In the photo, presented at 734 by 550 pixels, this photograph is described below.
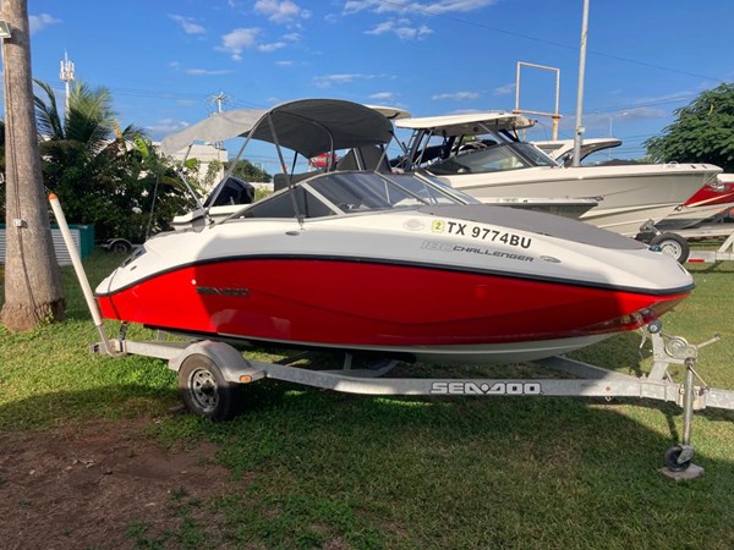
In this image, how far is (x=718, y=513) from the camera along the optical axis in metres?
2.83

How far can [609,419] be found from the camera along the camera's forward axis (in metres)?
4.02

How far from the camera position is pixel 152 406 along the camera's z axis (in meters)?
4.32

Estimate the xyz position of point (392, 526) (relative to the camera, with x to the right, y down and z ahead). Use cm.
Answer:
(12, 121, 278)

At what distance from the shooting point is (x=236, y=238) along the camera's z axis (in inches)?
154

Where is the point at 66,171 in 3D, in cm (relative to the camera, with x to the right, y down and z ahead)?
(-708, -244, 1360)

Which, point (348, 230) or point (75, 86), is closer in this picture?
point (348, 230)

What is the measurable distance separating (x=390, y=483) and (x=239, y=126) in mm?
2583

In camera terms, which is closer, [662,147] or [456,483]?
[456,483]

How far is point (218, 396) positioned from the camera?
394 cm

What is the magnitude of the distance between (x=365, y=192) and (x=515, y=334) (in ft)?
4.68

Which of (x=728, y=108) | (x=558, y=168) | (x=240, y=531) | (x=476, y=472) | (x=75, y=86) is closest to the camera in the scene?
(x=240, y=531)

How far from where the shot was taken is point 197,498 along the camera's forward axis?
3.02 metres

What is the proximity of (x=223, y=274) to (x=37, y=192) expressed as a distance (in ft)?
11.6

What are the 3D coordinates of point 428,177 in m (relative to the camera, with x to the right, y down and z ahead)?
(0.52, -0.82, 4.86)

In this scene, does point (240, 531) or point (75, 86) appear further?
point (75, 86)

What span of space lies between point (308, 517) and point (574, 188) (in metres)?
7.44

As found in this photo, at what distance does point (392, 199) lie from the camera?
4.03 m

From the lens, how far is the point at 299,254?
3.61 m

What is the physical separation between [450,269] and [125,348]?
2.85m

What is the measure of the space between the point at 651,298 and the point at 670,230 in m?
8.47

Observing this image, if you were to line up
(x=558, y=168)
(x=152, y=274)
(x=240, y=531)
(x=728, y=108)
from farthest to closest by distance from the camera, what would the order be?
(x=728, y=108), (x=558, y=168), (x=152, y=274), (x=240, y=531)

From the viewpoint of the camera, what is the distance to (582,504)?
2.94 meters
